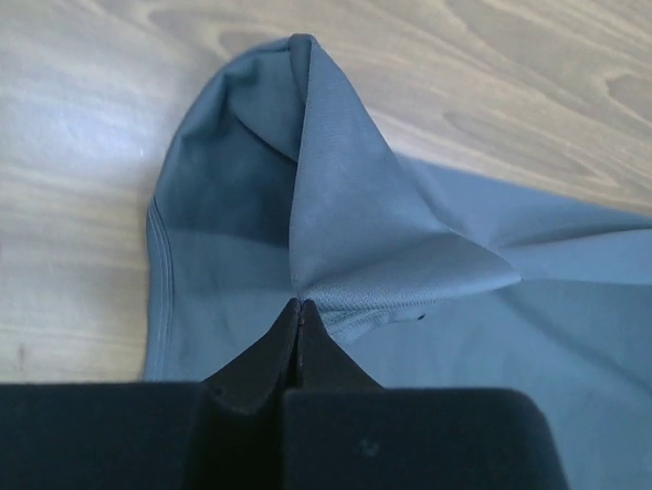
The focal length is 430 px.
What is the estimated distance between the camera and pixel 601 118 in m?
0.349

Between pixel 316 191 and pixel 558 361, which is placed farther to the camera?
pixel 558 361

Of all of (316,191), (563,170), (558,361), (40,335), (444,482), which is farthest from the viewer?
(558,361)

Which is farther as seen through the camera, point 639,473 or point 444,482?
point 639,473

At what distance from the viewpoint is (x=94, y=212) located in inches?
8.78

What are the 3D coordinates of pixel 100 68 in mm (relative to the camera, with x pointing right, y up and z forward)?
(-114, 89, 215)

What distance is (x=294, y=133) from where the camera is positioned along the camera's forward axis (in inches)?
9.54

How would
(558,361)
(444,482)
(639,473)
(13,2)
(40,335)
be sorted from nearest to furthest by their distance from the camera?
(444,482) < (13,2) < (40,335) < (558,361) < (639,473)

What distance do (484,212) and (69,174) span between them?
0.872ft

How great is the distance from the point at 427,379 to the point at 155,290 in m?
0.203

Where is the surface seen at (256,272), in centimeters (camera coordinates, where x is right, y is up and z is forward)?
(-4.2, -1.7, 25.9)

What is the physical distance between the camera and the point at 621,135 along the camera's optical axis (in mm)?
361

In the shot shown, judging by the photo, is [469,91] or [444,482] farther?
[469,91]

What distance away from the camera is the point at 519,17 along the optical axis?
30.6cm

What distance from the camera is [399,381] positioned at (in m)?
0.311

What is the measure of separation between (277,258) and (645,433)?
43.5cm

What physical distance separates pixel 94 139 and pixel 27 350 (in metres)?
0.115

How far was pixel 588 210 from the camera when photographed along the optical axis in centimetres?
35.7

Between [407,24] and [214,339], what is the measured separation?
0.748ft

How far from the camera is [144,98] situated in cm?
22.5

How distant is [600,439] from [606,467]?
0.035 meters

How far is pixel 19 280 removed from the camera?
0.214m

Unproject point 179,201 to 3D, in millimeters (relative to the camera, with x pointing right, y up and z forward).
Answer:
(-80, 24, 236)
